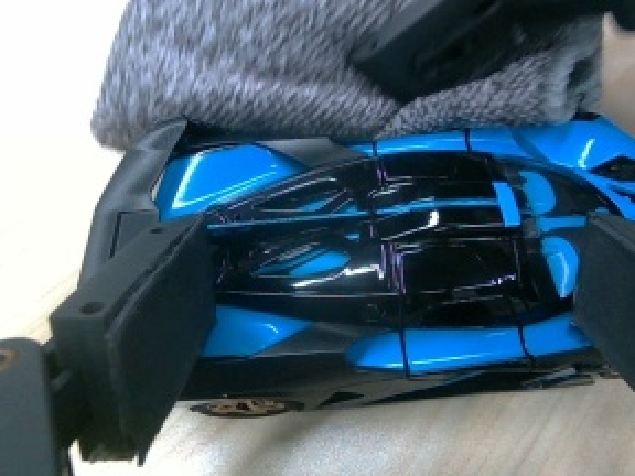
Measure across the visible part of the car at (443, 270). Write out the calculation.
Physical size ≈ 6.4 cm
Edge pixels: (440, 132), (447, 392)
Apparent size = √((447 - 440)² + (392 - 132)²) = 260 px
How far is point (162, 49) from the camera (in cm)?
12.7
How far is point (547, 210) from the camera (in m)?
0.104
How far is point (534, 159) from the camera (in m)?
0.122
